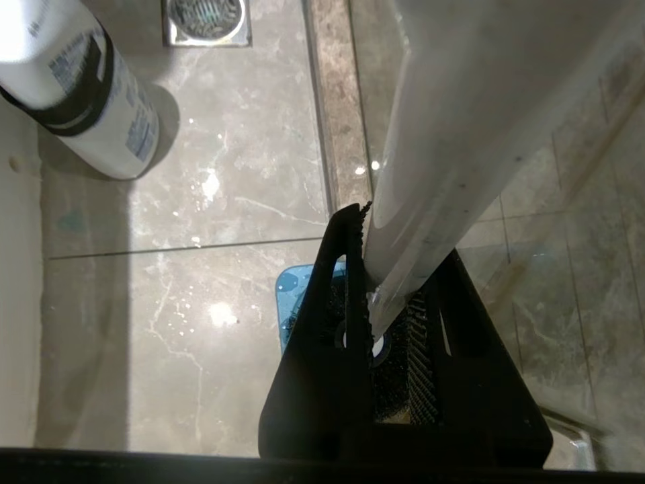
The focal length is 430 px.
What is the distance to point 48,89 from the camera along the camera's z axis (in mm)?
298

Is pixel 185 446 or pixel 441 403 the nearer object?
pixel 441 403

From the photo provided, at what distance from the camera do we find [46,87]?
29.6 cm

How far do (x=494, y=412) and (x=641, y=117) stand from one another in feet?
2.174

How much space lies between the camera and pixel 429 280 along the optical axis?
96 millimetres

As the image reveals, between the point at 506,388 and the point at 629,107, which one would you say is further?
the point at 629,107

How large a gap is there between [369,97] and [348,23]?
9.4 cm

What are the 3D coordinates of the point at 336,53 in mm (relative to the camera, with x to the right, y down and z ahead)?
(17, -218, 499)

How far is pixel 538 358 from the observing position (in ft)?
1.616

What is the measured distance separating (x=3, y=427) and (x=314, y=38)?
502 mm

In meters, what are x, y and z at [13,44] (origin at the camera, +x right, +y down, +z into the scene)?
(-0.185, -0.118, 0.264)

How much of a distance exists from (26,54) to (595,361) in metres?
0.612

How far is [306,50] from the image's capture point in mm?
542

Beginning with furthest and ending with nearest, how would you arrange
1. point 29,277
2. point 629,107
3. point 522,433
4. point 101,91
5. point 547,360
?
1. point 629,107
2. point 547,360
3. point 29,277
4. point 101,91
5. point 522,433

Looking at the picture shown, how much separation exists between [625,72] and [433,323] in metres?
0.671

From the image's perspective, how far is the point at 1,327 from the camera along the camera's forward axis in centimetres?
39.3

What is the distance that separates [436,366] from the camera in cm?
8.0

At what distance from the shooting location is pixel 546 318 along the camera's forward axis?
50.1cm

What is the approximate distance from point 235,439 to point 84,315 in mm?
205

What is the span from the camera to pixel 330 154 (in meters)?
0.495

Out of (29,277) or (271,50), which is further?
(271,50)

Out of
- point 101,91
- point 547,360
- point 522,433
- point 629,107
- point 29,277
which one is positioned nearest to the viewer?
point 522,433

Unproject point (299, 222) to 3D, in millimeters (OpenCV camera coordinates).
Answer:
(-27, -23, 509)
